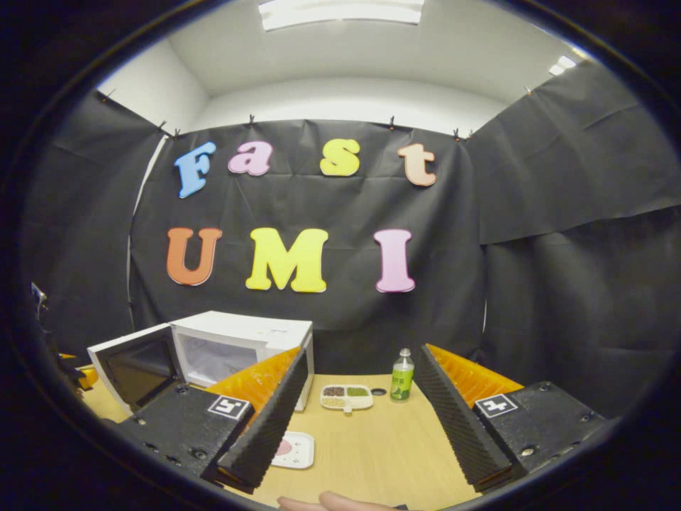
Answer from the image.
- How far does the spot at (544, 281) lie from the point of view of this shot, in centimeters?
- 53.5 cm
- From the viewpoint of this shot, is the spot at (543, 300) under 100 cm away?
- yes
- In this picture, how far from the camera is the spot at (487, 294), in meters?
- 0.836 m
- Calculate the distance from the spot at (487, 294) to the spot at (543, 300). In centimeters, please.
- 31.0 cm
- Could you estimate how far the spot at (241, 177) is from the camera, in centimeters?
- 97.2 cm
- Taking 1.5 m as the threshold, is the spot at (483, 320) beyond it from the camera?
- no
